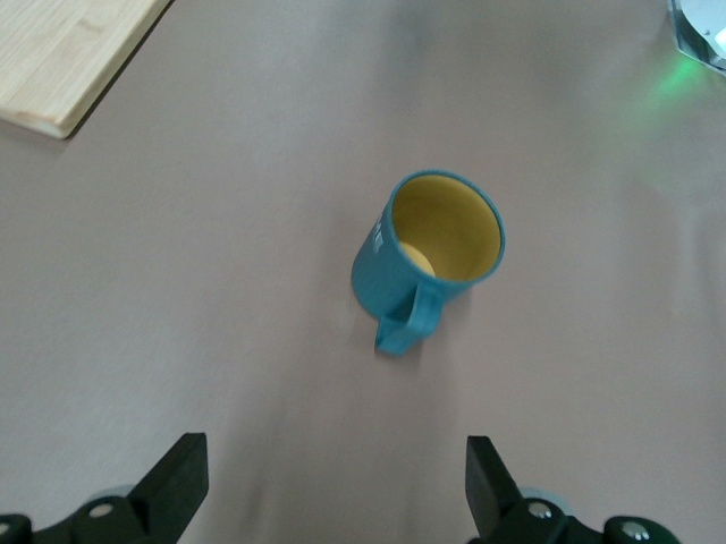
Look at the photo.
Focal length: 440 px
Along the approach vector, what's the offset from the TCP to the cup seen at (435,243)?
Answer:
17.0 cm
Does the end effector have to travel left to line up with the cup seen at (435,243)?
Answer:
no
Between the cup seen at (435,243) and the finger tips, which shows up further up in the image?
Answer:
the cup seen at (435,243)
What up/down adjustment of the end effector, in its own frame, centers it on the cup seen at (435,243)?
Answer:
up by 7.3 cm
